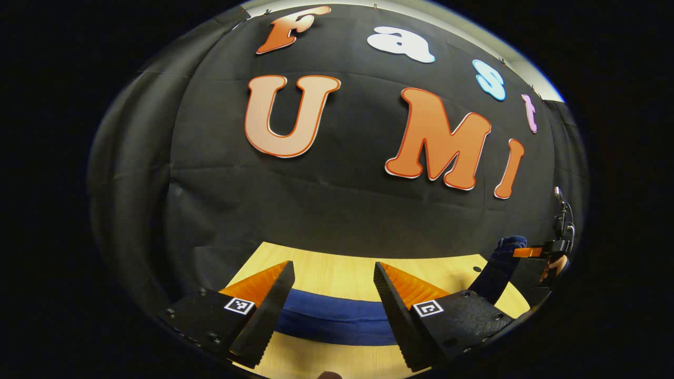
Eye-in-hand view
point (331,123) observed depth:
42.2 centimeters
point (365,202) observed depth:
52.2 centimeters
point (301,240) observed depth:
61.0 centimeters
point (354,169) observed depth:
47.6 centimeters
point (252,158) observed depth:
46.7 centimeters
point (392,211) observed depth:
53.4 centimeters
